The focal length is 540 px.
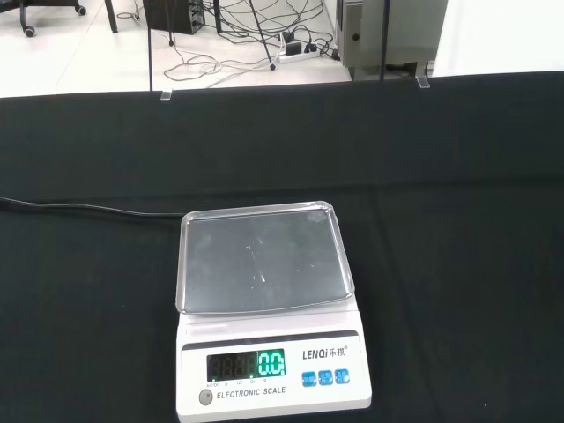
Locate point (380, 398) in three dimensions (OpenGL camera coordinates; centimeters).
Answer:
(9.7, -18.9, -54.7)

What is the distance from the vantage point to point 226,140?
35.60 inches

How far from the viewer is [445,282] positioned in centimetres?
66.7

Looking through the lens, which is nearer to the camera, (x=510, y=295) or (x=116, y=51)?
(x=510, y=295)

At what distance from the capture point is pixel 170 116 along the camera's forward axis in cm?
96.2

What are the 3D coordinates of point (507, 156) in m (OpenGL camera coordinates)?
(0.359, 0.090, -0.876)

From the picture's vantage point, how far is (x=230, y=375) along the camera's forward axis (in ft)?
1.731

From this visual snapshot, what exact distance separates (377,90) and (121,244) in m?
0.586

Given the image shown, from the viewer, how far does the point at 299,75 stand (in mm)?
2889

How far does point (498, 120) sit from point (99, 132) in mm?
695

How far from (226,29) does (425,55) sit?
51.92 inches

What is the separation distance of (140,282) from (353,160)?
389 millimetres

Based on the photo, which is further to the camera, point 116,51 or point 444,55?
point 116,51

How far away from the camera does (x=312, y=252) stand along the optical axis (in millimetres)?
614

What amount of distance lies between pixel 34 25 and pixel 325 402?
3497 mm

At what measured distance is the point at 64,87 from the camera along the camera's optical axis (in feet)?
8.977

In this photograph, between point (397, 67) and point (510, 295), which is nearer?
point (510, 295)

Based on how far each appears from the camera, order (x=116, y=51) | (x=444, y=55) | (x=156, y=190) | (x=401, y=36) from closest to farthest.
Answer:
(x=156, y=190)
(x=444, y=55)
(x=401, y=36)
(x=116, y=51)

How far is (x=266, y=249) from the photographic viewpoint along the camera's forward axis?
2.027ft

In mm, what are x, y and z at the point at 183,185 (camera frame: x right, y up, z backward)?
(-152, 40, -810)

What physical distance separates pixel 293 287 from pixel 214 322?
9.0cm

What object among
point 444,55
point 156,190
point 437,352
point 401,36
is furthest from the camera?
point 401,36

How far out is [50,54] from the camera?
9.935 ft
